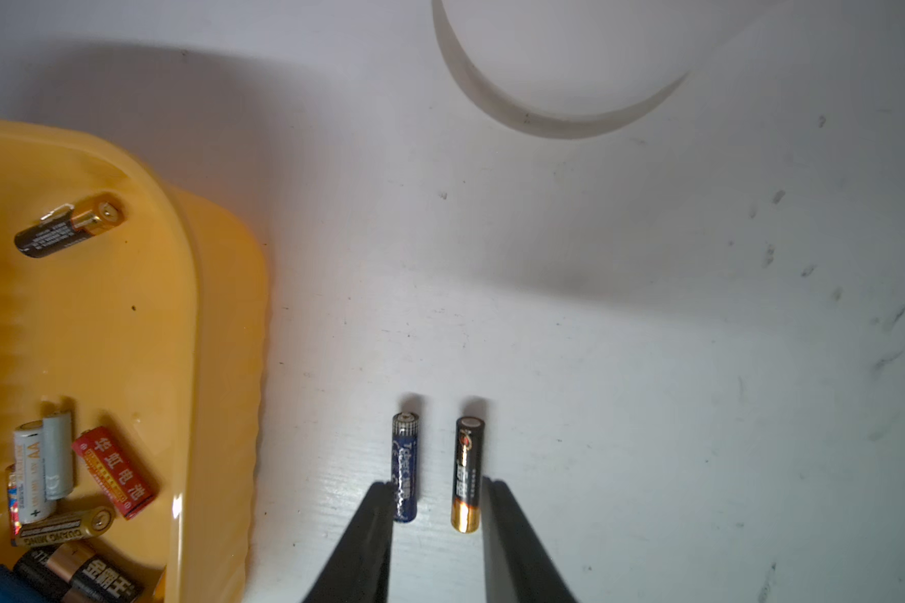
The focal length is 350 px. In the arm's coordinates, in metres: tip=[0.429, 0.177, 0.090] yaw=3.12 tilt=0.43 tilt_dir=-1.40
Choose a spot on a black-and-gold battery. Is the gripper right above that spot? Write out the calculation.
Black-and-gold battery: at (467, 472)
Spot straight below the gripper: (447, 404)
Offset right in the picture ≈ 0.011 m
Offset up in the picture ≈ -0.026 m
Picture right, in the arm's axes = (cos(yaw), sin(yaw)) = (cos(3.12), sin(3.12)) = (-1.000, 0.022)
Picture up, in the arm's axes = (-sin(yaw), cos(yaw)) = (-0.022, -1.000)
Move = offset right * picture right + offset up * picture up = 0.011 * (-1.000, 0.022) + (-0.026) * (-0.022, -1.000) = (-0.010, 0.026) m
New position = tip + move = (0.429, 0.177) + (-0.010, 0.026) = (0.419, 0.203) m
Length of the move = sqrt((-0.010)^2 + 0.026^2) = 0.028 m
Lined up (within 0.02 m)? 0.028 >= 0.02, so no
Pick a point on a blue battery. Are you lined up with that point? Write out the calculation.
Blue battery: at (405, 466)
Spot straight below the gripper: (447, 404)
Offset right in the picture ≈ -0.019 m
Offset up in the picture ≈ -0.025 m
Picture right, in the arm's axes = (cos(yaw), sin(yaw)) = (cos(3.12), sin(3.12)) = (-1.000, 0.022)
Picture up, in the arm's axes = (-sin(yaw), cos(yaw)) = (-0.022, -1.000)
Move = offset right * picture right + offset up * picture up = -0.019 * (-1.000, 0.022) + (-0.025) * (-0.022, -1.000) = (0.020, 0.025) m
New position = tip + move = (0.429, 0.177) + (0.020, 0.025) = (0.449, 0.202) m
Length of the move = sqrt(0.020^2 + 0.025^2) = 0.032 m
Lined up (within 0.02 m)? 0.032 >= 0.02, so no
